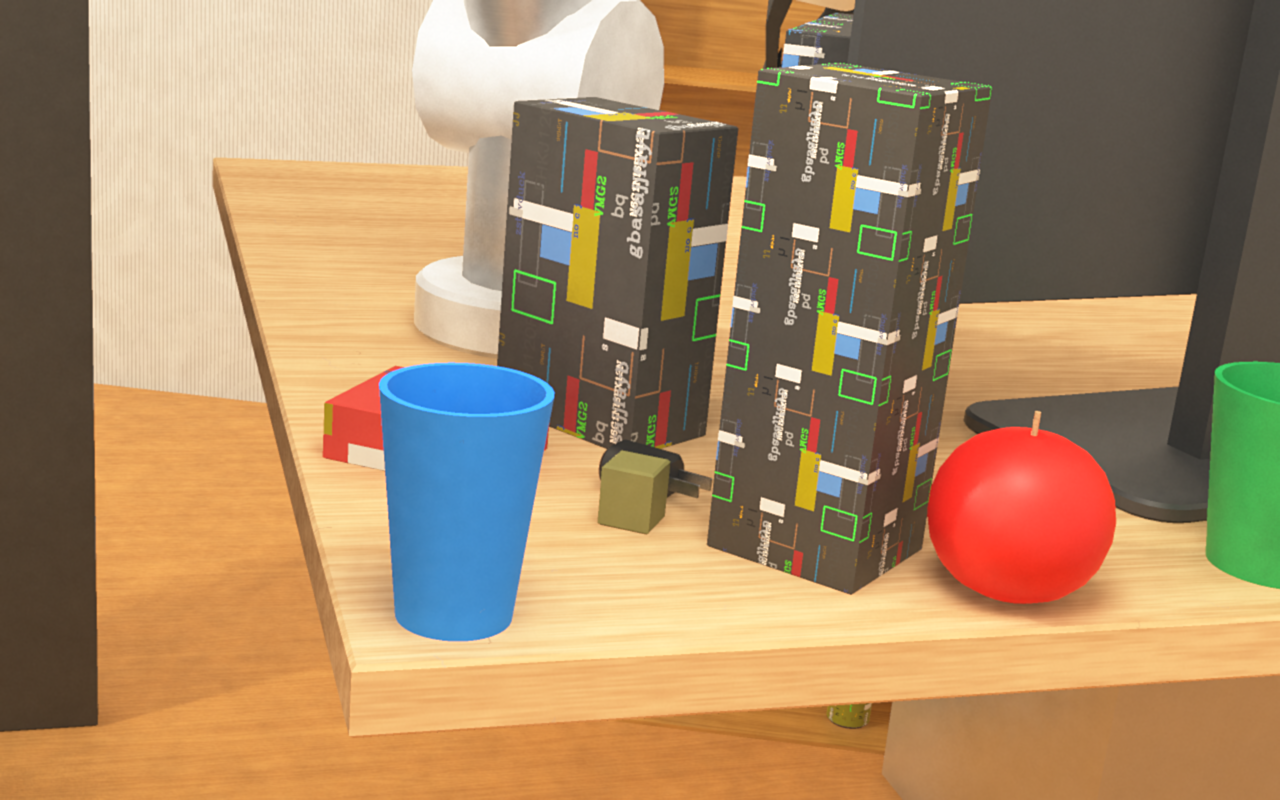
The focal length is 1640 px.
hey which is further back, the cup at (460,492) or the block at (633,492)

block

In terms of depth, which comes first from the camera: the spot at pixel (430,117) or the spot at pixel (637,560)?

spot at pixel (637,560)

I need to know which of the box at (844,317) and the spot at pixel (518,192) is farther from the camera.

spot at pixel (518,192)

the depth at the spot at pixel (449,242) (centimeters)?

126.7

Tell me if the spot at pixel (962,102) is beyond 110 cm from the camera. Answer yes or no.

No.

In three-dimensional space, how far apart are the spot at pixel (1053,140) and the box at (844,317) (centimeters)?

20.3

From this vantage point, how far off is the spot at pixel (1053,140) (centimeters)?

80.2

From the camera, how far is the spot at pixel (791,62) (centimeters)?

81.3

